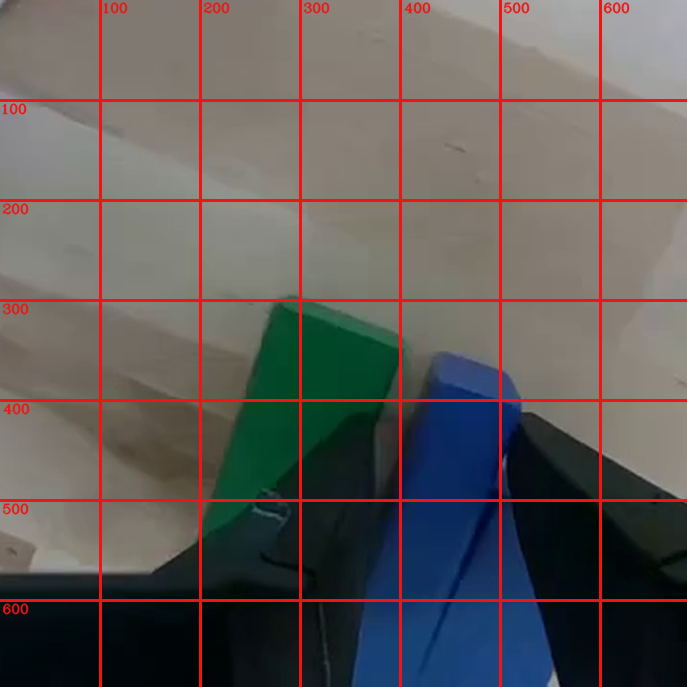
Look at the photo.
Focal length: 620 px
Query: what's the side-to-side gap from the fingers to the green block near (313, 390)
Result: left by 0.025 m
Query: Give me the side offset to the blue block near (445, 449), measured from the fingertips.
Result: left by 0.002 m
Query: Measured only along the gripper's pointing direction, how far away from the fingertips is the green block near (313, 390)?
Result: 0.006 m
